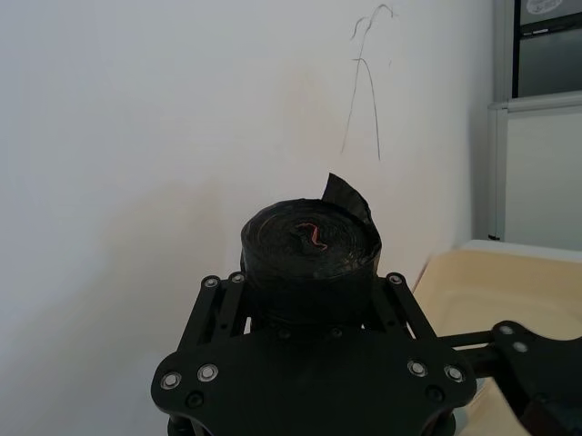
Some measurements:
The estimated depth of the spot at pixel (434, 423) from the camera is 9.6 cm.
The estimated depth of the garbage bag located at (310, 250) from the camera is 14.1 cm.
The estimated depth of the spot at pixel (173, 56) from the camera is 19.2 cm.
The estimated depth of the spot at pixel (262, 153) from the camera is 25.5 cm.
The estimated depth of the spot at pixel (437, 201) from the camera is 59.5 cm.
